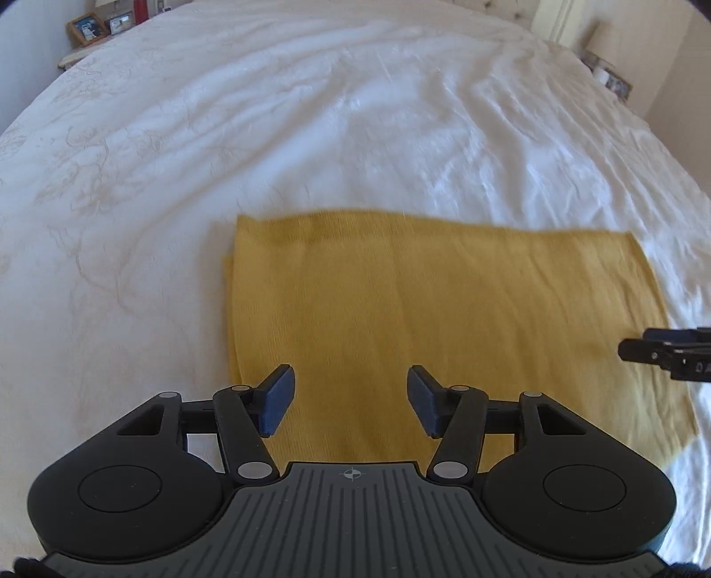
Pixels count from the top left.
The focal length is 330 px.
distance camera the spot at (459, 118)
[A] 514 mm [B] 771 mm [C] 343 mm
[C]

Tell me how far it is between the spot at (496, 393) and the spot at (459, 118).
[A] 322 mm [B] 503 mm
[A]

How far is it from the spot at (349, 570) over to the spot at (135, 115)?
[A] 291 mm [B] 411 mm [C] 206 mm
[B]

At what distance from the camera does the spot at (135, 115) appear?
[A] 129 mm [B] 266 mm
[B]

